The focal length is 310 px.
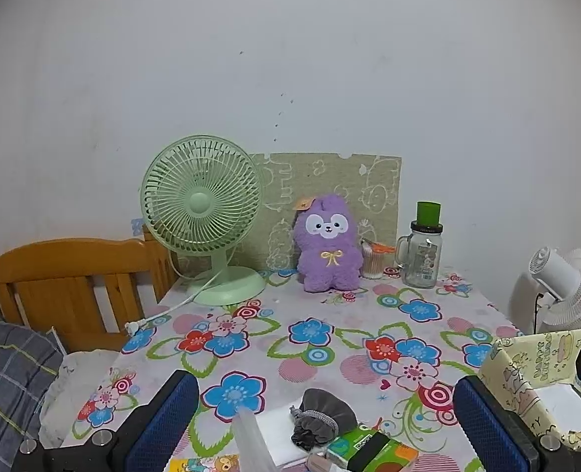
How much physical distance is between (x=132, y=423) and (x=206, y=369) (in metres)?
0.363

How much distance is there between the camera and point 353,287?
0.630 metres

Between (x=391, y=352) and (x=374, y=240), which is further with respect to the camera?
(x=374, y=240)

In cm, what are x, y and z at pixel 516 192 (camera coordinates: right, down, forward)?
(64.1, -15.4, 70.9)

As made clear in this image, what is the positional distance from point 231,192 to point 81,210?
0.529 m

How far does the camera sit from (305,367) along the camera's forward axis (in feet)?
1.295

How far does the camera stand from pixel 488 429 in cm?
6.3

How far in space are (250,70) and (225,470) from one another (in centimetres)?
74.1

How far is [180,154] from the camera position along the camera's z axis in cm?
48.2

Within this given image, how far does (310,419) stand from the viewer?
0.797 feet

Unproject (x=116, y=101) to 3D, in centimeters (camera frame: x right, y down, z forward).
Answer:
(-45.5, -36.4, 65.0)

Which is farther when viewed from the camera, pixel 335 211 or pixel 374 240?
pixel 374 240

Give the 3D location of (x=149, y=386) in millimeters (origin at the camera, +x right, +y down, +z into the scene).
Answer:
(-202, 197, 354)

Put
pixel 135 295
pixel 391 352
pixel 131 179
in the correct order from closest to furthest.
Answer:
pixel 391 352
pixel 131 179
pixel 135 295

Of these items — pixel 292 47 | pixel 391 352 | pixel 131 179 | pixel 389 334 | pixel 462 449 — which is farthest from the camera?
pixel 131 179

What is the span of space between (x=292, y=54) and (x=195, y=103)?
0.251 m

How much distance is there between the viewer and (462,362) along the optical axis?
1.218ft

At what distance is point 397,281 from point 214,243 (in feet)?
1.347

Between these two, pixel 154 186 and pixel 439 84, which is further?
pixel 439 84

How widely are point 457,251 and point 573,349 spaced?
523 millimetres

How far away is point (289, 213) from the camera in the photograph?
74.0 cm

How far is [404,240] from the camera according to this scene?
0.687 metres

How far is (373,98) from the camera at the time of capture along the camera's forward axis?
665mm
